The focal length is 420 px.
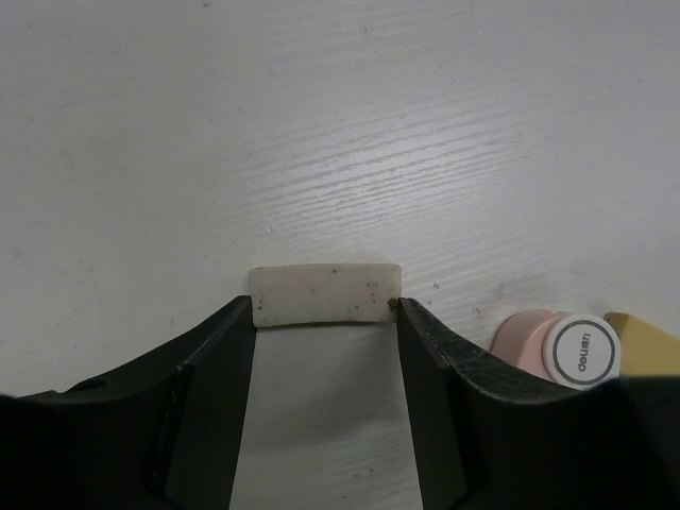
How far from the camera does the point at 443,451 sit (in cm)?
8.4

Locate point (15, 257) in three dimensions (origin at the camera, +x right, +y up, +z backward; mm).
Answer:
(-120, 1, -150)

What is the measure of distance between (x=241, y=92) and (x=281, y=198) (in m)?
0.043

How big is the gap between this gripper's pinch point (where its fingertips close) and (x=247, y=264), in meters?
0.034

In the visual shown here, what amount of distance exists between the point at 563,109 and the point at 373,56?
7.9 centimetres

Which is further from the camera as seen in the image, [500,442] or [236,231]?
[236,231]

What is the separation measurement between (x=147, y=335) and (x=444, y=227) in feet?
0.388

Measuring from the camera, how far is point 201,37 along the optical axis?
0.158 m

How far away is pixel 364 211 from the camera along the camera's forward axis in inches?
6.24

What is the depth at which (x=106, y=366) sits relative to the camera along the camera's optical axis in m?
0.150

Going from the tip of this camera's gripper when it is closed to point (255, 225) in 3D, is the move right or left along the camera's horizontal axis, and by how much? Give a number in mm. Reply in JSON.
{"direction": "left", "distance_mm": 27}

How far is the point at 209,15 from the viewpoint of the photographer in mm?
159

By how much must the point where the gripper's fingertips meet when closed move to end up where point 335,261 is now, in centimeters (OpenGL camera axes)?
(0.3, 1.6, -0.7)

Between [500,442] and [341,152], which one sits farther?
[341,152]

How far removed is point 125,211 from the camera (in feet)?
0.503

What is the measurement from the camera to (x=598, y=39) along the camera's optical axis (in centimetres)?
16.8

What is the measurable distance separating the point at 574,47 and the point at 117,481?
0.204m

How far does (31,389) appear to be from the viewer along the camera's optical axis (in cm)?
14.9

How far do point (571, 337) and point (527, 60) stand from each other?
4.33 inches

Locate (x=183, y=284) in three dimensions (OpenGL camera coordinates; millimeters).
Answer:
(-59, -9, -153)

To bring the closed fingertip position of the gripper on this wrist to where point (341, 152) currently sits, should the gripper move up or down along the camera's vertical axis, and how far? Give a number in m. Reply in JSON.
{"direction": "up", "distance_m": 0.058}

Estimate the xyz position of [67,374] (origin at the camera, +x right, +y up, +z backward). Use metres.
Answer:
(-0.100, -0.041, -0.149)

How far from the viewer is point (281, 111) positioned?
0.158 m

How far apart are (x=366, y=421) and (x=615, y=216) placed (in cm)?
12.7
